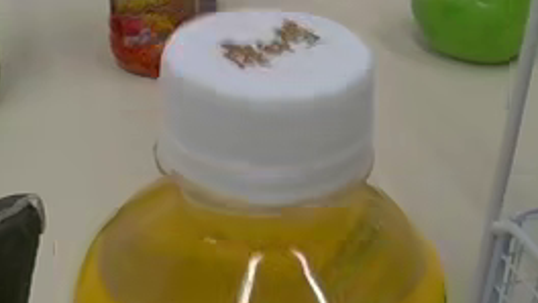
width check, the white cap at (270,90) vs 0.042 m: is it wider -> No
